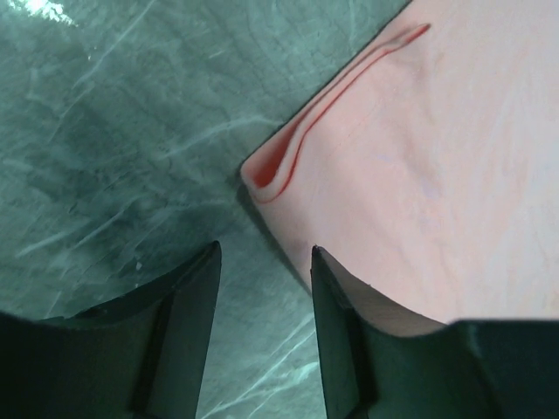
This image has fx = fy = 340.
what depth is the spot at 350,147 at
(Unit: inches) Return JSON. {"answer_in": 6.9}
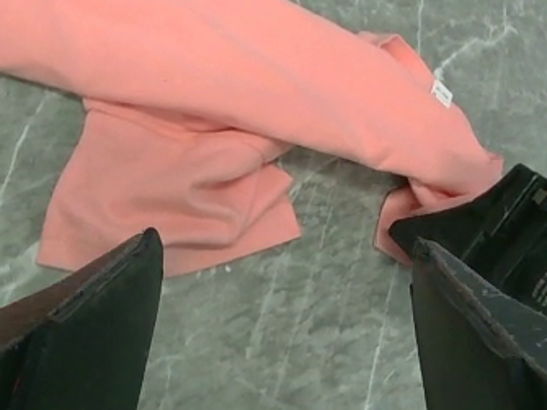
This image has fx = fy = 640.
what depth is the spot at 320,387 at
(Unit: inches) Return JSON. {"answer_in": 17.8}
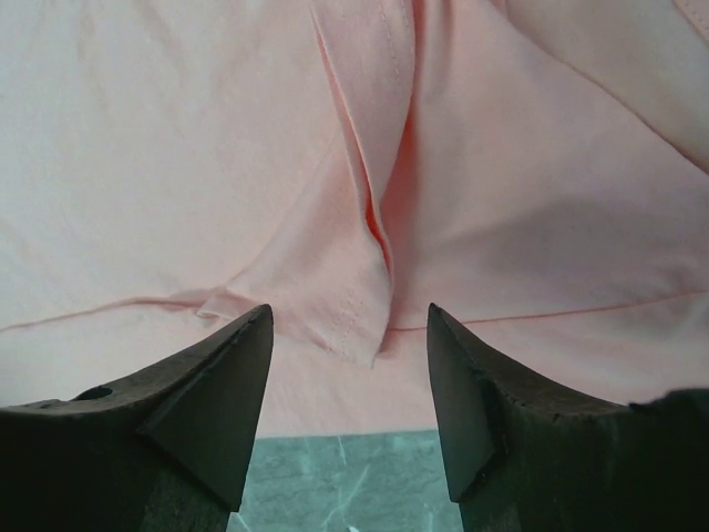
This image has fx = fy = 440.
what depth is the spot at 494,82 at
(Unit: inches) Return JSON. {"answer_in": 6.0}
